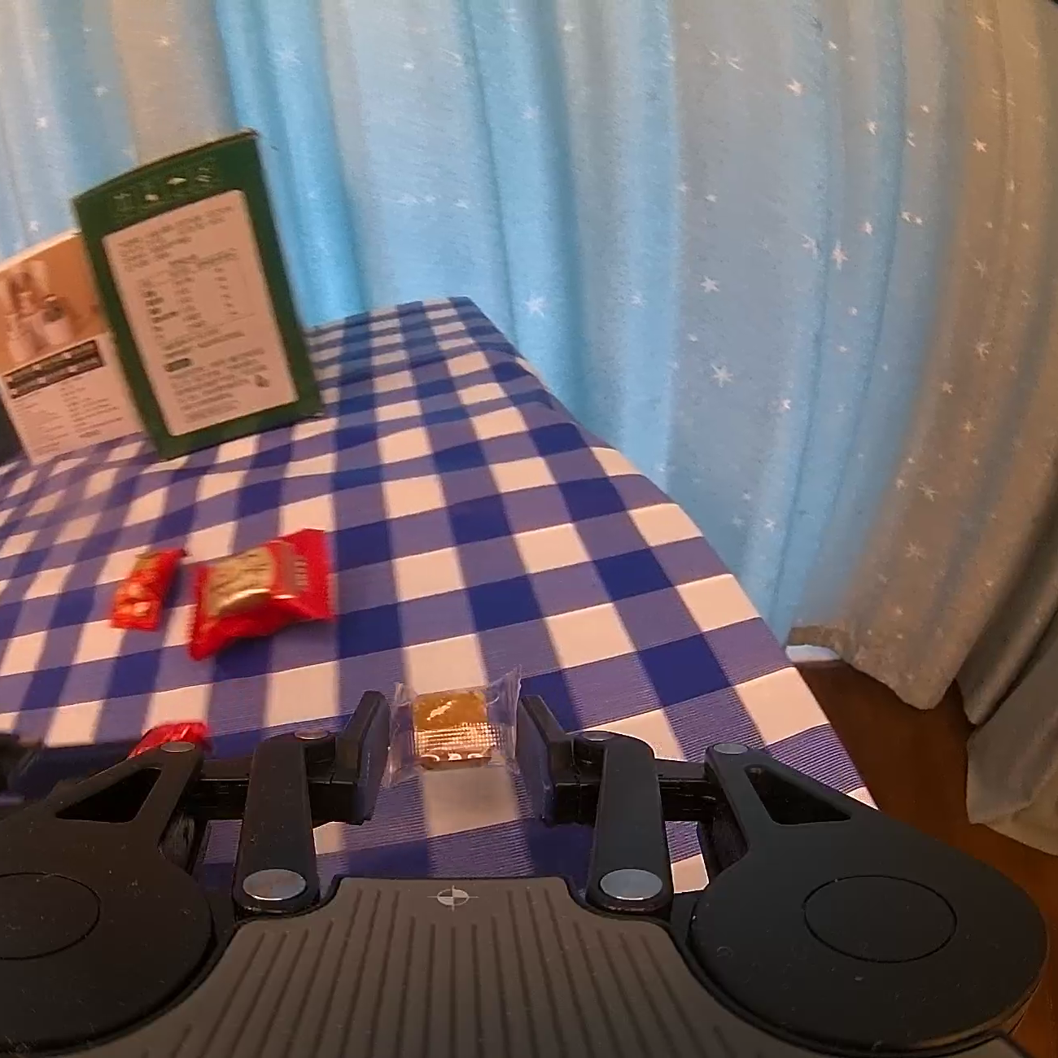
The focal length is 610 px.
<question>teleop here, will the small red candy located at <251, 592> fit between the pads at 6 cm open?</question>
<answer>yes</answer>
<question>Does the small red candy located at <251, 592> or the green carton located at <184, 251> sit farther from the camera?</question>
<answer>the green carton</answer>
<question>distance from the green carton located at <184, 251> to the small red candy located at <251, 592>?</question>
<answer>approx. 23.6 cm</answer>
